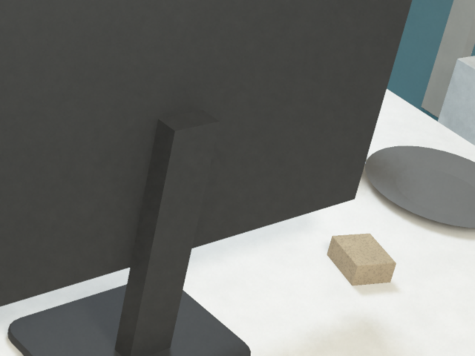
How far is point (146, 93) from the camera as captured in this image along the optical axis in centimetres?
108.7

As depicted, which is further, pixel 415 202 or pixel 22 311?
pixel 415 202

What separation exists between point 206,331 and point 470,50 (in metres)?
2.933

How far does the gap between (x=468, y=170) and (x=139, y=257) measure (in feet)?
2.457

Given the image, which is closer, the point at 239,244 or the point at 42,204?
the point at 42,204

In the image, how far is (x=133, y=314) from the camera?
3.944 feet

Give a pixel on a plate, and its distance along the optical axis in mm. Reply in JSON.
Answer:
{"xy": [426, 182], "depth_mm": 1728}

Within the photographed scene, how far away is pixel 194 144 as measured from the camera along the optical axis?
1125mm

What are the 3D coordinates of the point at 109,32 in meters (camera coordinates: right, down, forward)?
(-0.109, -0.124, 1.019)

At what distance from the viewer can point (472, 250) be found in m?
1.592

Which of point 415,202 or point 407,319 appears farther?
point 415,202

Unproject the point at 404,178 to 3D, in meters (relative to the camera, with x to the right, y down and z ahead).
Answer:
(0.241, 0.001, 1.727)

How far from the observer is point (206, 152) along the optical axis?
1.142m

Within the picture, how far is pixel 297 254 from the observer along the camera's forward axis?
1.493 meters

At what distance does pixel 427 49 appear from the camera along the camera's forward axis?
4.738 metres

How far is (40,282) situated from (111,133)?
0.158m

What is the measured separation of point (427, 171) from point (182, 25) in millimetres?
771

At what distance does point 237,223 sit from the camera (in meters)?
1.279
